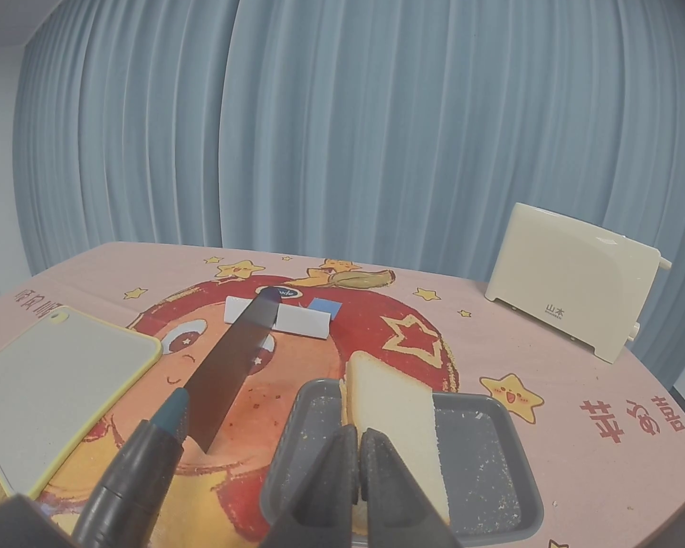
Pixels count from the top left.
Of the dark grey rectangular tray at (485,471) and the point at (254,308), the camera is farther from the point at (254,308).
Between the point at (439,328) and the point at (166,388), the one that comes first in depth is the point at (166,388).
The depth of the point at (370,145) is 83.0 cm.
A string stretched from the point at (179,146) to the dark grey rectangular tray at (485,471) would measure 134.4 cm.
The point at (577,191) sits 70.8 cm from the camera.
